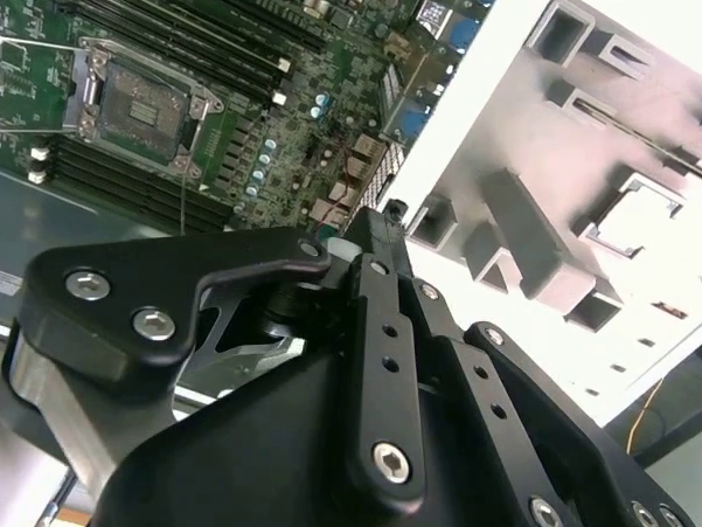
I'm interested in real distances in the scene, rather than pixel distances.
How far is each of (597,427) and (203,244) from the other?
90 mm

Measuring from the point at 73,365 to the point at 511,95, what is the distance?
334mm

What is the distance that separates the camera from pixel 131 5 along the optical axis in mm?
290

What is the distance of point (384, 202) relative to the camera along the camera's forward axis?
19.9 cm

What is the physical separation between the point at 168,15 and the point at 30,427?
0.294m

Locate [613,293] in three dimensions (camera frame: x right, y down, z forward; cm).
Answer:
(22.0, 2.5, 38.8)

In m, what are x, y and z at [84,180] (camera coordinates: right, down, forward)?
(-0.210, -0.065, 0.357)

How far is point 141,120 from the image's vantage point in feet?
1.085

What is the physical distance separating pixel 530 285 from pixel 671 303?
269mm

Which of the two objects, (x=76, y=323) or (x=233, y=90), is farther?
(x=233, y=90)

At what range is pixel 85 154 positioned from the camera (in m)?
0.345

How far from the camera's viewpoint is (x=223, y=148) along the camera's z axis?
34.3 cm

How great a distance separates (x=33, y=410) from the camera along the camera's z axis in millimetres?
76

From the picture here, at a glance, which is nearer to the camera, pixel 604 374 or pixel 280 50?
pixel 280 50

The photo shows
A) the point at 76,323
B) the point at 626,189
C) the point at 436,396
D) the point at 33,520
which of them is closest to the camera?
the point at 76,323

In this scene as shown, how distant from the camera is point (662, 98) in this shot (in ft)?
1.078

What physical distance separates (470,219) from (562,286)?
0.476 ft

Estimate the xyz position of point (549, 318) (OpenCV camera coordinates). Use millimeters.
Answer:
(190, 52, 444)

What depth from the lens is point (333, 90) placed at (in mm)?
319

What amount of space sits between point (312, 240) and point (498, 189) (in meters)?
0.280

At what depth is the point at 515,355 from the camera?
11.2 centimetres

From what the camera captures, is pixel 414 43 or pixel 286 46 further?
pixel 286 46

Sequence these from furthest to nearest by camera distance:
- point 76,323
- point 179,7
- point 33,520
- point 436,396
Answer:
point 33,520 > point 179,7 > point 436,396 > point 76,323
